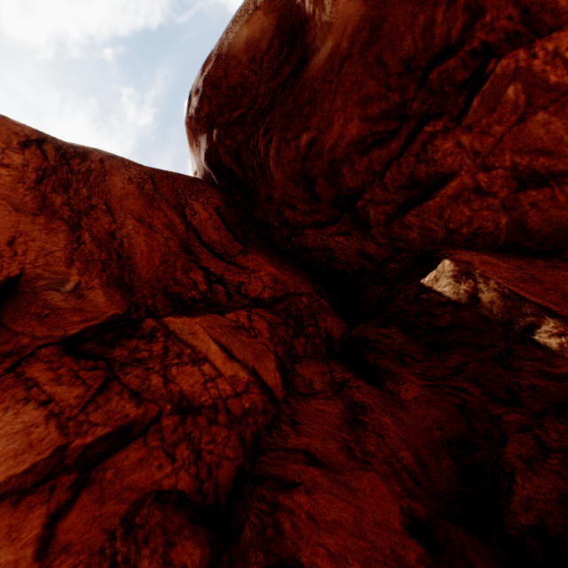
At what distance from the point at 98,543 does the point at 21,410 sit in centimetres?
216

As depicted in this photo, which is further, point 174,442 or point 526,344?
point 526,344

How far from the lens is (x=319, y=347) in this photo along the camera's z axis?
8.16 metres

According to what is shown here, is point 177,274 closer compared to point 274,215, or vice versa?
point 177,274

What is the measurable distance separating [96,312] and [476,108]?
909 centimetres

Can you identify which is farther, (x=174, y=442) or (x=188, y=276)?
(x=188, y=276)

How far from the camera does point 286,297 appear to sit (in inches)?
353

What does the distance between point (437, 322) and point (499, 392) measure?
1.73 meters

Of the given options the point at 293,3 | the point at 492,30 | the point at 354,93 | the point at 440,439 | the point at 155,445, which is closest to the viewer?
the point at 155,445

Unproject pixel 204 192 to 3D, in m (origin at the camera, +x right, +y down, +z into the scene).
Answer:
(-3.02, -3.49, 10.80)

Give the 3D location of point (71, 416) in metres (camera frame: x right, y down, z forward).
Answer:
(-3.08, 1.93, 4.12)

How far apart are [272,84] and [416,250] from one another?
24.2 feet

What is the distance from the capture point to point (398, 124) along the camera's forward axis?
23.6 feet

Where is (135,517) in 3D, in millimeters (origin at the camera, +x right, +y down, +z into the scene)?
(-1811, 2848, 3459)

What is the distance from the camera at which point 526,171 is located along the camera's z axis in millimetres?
6426

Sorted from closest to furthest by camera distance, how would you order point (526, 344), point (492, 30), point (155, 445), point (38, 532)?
point (38, 532) < point (155, 445) < point (526, 344) < point (492, 30)

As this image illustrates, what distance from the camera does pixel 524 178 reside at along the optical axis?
652cm

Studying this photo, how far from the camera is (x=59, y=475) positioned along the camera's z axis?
3631mm

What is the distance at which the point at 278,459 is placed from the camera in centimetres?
433

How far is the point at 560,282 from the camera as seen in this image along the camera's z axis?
5984 millimetres

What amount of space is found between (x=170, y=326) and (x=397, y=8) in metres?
8.83

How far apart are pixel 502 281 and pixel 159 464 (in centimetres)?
719

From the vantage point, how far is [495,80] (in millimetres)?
5840
